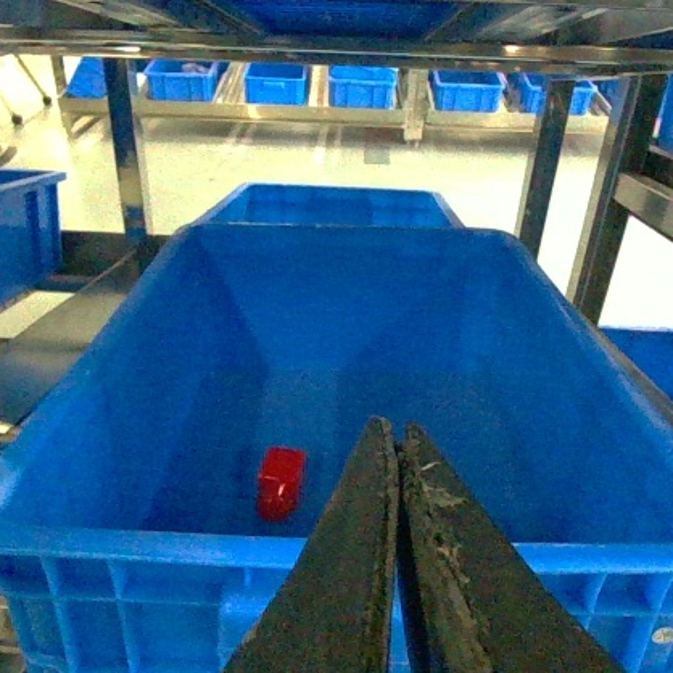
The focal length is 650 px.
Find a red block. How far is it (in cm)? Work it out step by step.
Location: (279, 482)
Edge pixels: (273, 522), (285, 447)
Apparent span = √((285 - 273)² + (522 - 447)²) = 76 px
Physical span ≈ 5.7 cm
Depth = focal length · physical span / apparent span = 650 · 5.7 / 76 = 48.8 cm
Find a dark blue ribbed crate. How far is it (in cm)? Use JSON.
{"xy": [123, 543], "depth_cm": 25.0}
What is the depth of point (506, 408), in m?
0.59
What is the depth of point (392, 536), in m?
0.08
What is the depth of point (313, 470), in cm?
54.8
